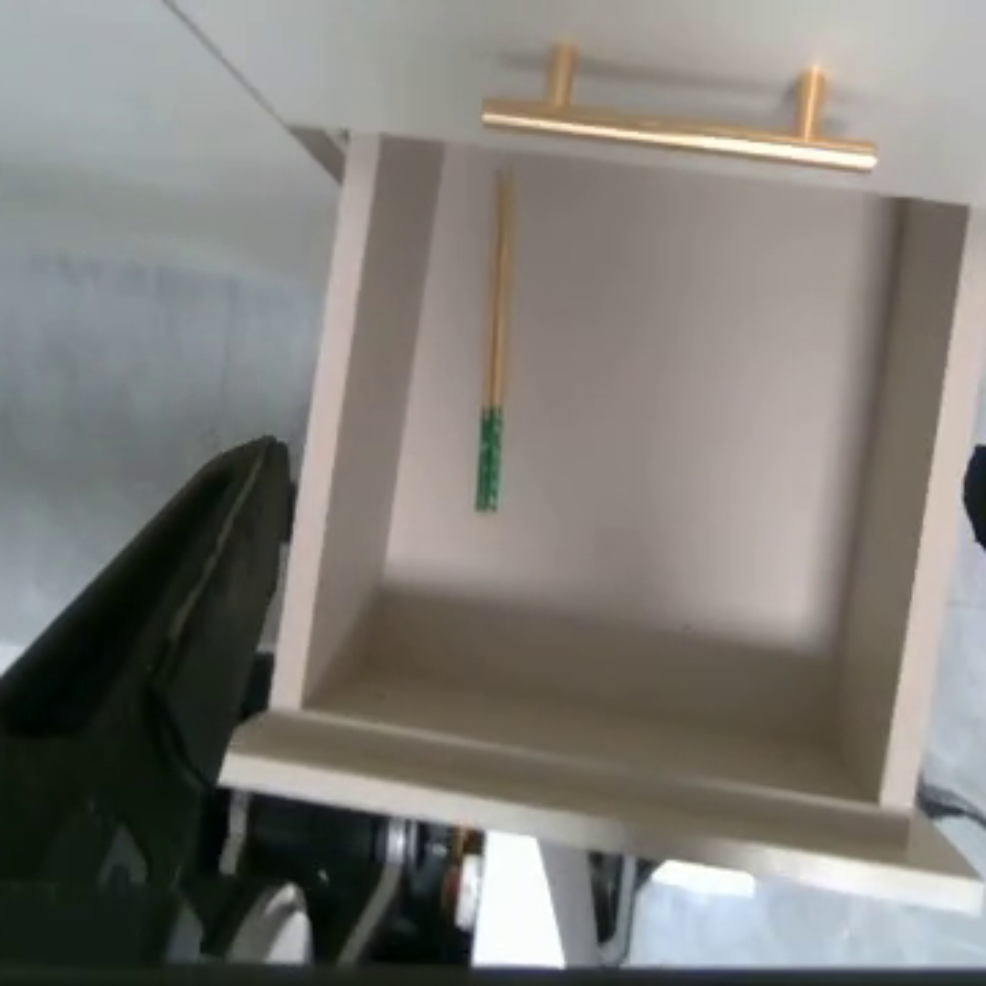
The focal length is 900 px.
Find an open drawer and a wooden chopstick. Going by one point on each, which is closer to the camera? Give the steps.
Open drawer: at (601, 740), depth ~ 53.4 cm
Wooden chopstick: at (494, 346), depth ~ 61.4 cm
Depths: 53.4 < 61.4
Closer to the camera: open drawer
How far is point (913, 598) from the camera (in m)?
0.466
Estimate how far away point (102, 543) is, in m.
1.047
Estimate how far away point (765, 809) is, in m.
0.471
